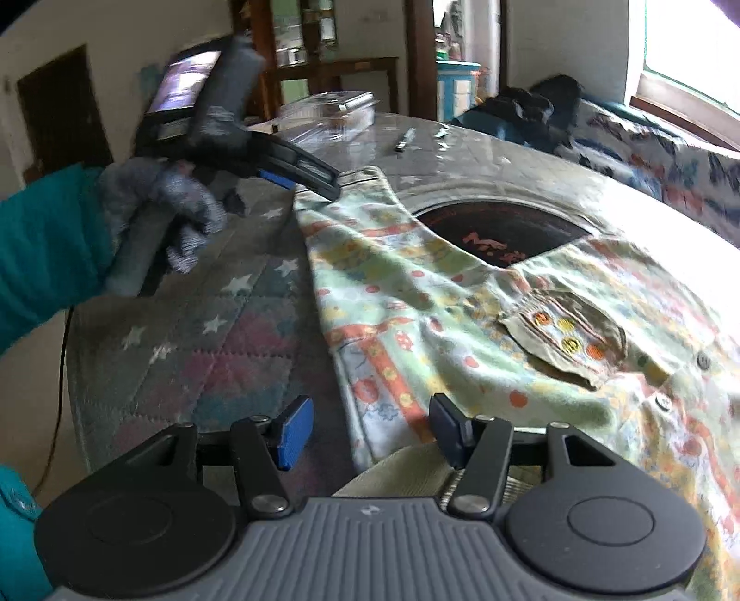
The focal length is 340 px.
| the spot at [417, 42] distance from the dark round inset at pixel [499, 231] | 255.2 cm |
| the dark round inset at pixel [499, 231] camera range | 30.1 cm |
| the spot at [526, 127] depth | 119.5 cm |
| depth of the spot at [632, 158] | 115.7 cm |
| the spot at [144, 330] camera range | 22.6 cm |
| measured distance the spot at [585, 159] to the spot at [338, 101] | 136.8 cm |
| the spot at [338, 101] compared to the spot at [585, 159], nearer | The spot at [338, 101] |
